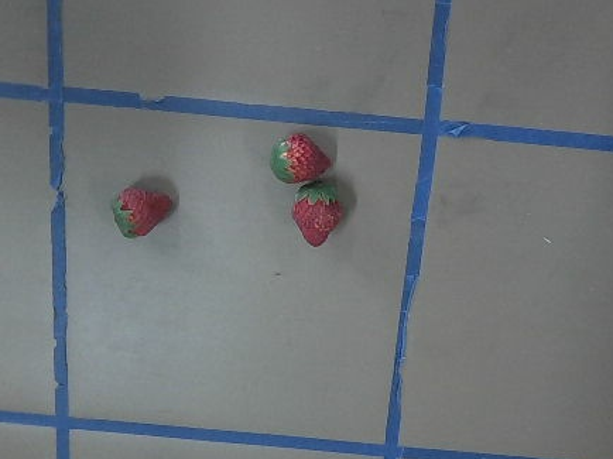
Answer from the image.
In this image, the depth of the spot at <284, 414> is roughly 478 millimetres.
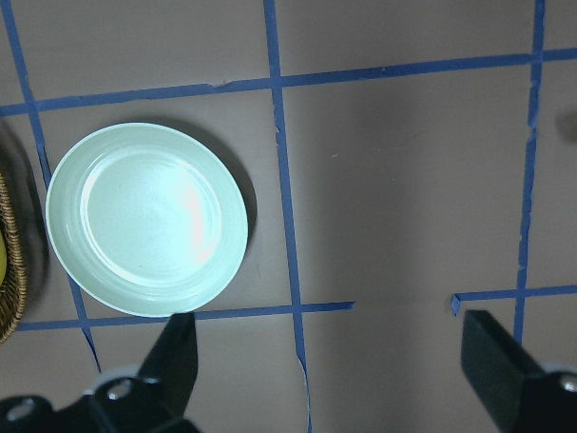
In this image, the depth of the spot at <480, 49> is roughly 399 millimetres.
